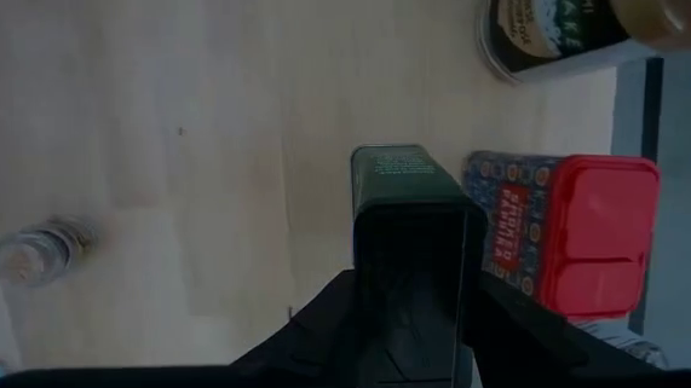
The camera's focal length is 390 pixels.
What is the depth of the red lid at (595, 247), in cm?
15.2
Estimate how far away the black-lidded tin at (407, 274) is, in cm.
9.0
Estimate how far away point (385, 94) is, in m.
0.201
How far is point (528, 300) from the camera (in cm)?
8.4
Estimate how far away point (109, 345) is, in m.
0.329
